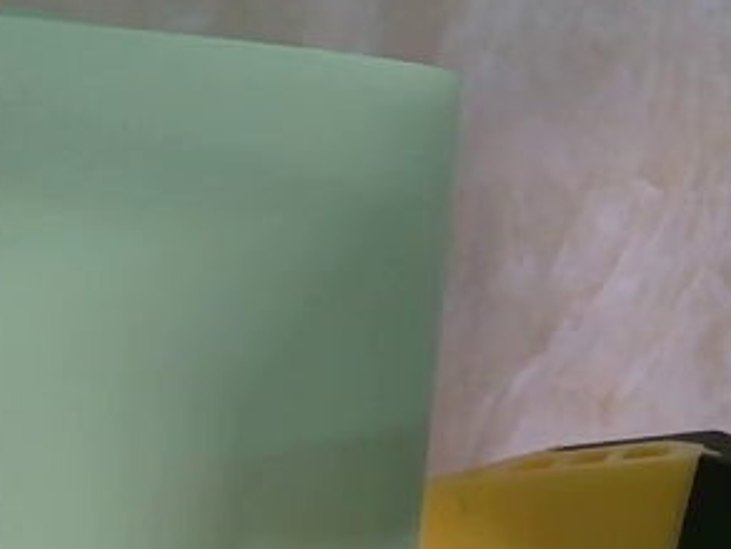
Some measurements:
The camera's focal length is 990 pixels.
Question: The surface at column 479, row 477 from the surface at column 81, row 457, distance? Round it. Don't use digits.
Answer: nine centimetres

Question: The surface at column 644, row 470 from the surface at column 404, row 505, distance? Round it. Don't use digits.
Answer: five centimetres

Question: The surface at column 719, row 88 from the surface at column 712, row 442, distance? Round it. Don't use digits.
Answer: twenty centimetres

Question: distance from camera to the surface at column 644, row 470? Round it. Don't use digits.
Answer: eighteen centimetres

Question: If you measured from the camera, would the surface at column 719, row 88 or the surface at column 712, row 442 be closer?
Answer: the surface at column 712, row 442

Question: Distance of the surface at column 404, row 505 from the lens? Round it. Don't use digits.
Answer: sixteen centimetres

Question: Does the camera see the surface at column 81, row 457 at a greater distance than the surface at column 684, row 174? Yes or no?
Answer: no

